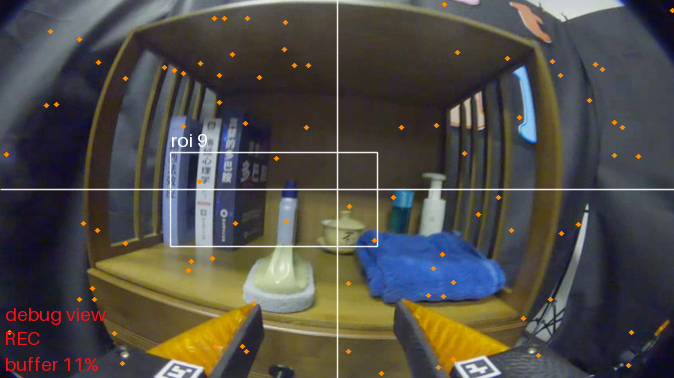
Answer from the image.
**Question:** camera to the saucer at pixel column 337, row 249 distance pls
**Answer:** Approx. 461 millimeters

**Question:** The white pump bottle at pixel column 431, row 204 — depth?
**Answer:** Approx. 489 millimeters

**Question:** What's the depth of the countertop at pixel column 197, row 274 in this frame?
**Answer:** Approx. 291 millimeters

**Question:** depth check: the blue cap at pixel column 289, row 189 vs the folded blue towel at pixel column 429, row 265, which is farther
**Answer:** The blue cap

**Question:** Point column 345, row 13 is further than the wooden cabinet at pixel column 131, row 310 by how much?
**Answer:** Approx. 50 millimeters

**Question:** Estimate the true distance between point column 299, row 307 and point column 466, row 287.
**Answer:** Approx. 188 millimeters

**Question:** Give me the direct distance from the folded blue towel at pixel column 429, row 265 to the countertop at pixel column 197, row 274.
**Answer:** Approx. 290 millimeters

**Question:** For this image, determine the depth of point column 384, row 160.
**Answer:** Approx. 582 millimeters

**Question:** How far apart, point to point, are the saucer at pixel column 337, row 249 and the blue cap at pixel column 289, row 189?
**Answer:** Approx. 157 millimeters

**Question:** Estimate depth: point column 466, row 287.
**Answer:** Approx. 257 millimeters

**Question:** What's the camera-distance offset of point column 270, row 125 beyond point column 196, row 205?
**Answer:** Approx. 150 millimeters

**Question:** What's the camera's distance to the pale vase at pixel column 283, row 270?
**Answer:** Approx. 249 millimeters

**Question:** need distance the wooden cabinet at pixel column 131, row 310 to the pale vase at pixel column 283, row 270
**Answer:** Approx. 206 millimeters

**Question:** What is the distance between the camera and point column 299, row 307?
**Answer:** Approx. 232 millimeters

